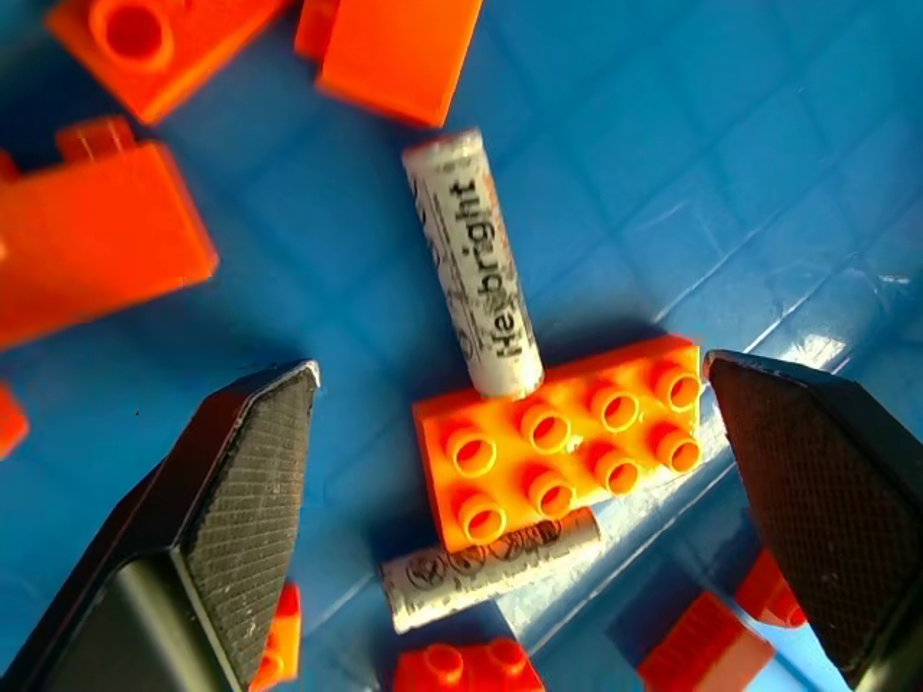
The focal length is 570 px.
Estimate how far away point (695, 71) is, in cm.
10.8
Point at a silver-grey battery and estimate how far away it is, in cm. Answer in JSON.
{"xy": [447, 169], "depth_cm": 8.7}
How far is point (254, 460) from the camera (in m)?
0.070
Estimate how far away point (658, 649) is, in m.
0.148
